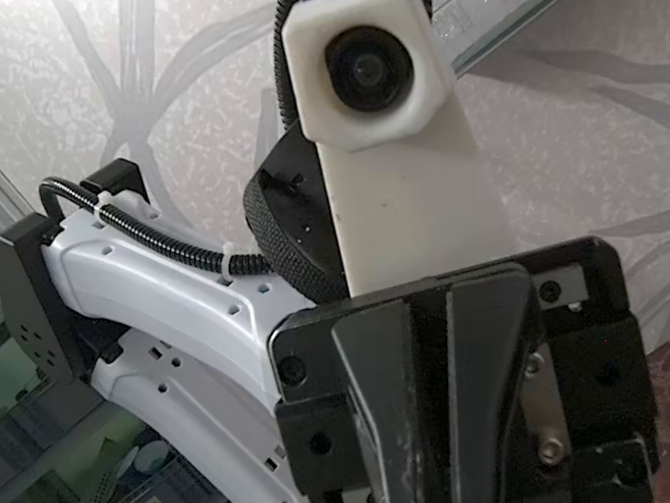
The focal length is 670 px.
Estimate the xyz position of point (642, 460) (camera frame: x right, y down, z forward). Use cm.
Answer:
(8.1, 5.1, 16.8)

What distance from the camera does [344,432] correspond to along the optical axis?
0.186 m

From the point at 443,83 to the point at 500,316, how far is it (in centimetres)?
5.4

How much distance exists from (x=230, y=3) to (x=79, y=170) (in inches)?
10.00

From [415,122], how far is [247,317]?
206 millimetres

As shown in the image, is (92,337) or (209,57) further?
(209,57)

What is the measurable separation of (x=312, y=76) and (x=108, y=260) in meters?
0.256

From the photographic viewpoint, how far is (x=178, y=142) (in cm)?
77.7

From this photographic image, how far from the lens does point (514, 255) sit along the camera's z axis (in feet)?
0.620

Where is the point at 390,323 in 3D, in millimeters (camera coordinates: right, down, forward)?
(14, 16, 162)

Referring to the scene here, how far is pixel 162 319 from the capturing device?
0.373 meters

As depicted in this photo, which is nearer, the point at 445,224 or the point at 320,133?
the point at 320,133

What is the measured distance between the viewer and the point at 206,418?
45.0 cm

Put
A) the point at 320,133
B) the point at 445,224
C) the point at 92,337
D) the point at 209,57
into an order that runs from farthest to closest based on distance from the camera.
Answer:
1. the point at 209,57
2. the point at 92,337
3. the point at 445,224
4. the point at 320,133

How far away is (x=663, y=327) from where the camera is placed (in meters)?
0.718

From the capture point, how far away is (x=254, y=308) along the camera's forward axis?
35.0 cm

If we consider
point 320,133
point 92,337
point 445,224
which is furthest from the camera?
point 92,337

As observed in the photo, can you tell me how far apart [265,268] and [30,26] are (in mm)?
553

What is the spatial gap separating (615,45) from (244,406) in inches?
19.47

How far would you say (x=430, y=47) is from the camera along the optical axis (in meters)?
0.156

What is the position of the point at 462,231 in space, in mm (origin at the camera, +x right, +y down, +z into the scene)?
(37, -5, 187)

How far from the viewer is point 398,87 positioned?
0.161 m
